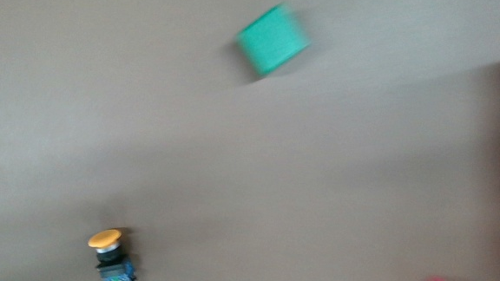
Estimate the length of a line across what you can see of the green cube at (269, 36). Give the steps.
Real size ≈ 4.8 cm
Endpoints: (258, 19), (287, 61)
Apparent size = √((287 − 258)² + (61 − 19)²) = 51 px
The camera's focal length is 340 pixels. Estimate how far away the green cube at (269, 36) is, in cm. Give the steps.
Depth = focal length × real size / apparent size = 340 × 4.8 / 51 = 32.0 cm
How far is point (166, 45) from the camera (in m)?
0.382
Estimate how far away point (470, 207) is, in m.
0.405
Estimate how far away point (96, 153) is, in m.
0.420
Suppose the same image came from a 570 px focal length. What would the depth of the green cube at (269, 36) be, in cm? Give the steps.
Depth = focal length × real size / apparent size = 570 × 4.8 / 51 = 53.6 cm
